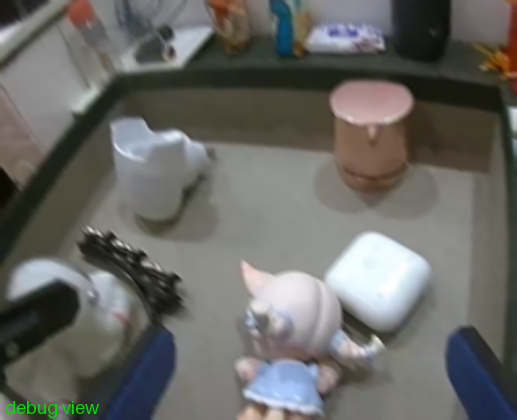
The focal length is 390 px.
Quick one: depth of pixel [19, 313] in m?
0.112 metres.
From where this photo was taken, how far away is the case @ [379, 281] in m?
0.166 metres.
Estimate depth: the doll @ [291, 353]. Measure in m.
0.148 metres.
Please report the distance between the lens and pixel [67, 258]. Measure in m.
0.251 metres.
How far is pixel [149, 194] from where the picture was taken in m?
0.229 metres.
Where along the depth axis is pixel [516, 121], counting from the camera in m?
0.649 metres.
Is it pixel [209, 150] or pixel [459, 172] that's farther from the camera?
Pixel [209, 150].
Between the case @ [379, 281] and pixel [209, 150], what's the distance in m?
0.158 metres.
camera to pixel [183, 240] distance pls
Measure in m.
0.235 metres.
